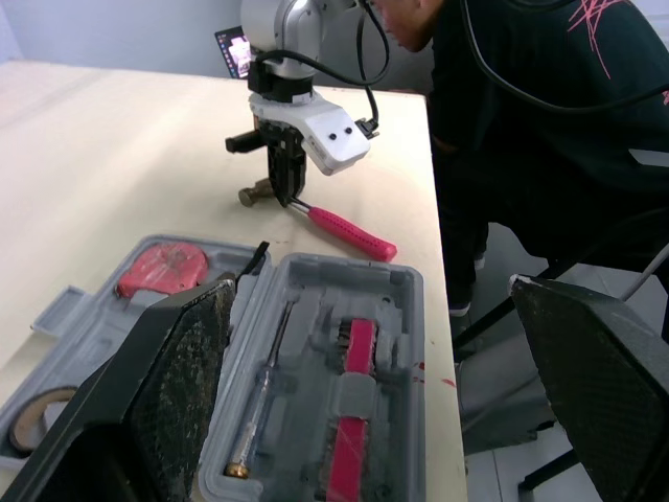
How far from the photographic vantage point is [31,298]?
0.315 meters

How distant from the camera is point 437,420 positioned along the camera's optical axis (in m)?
0.259

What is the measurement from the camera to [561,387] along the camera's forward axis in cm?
8.2

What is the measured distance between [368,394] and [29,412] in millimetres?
196

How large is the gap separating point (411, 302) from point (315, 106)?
0.179m

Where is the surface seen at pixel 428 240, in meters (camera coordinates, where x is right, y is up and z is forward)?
(0.090, 0.013, 0.402)

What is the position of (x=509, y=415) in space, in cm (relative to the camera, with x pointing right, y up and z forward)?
(17.6, -16.4, 41.4)

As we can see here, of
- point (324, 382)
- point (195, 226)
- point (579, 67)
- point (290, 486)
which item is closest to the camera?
point (290, 486)

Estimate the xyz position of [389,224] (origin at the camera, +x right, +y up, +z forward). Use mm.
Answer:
(54, 30, 419)

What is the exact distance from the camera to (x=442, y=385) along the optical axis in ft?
0.916

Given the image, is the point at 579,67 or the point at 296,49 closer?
the point at 296,49

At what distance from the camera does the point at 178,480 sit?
0.068 meters

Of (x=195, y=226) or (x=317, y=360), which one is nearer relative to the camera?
(x=317, y=360)

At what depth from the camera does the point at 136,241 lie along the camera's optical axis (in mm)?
375

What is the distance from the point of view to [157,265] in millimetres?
333

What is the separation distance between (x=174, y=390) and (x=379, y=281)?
0.278 m

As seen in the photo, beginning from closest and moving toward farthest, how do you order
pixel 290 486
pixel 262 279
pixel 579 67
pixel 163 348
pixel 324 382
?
pixel 163 348 < pixel 290 486 < pixel 324 382 < pixel 262 279 < pixel 579 67

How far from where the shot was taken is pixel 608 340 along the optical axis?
0.221ft

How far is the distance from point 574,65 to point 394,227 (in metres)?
0.546

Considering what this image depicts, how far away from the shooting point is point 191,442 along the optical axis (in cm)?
7.4

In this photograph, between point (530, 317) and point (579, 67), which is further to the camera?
point (579, 67)

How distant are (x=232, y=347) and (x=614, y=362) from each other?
0.790ft

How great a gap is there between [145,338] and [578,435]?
8.1 centimetres
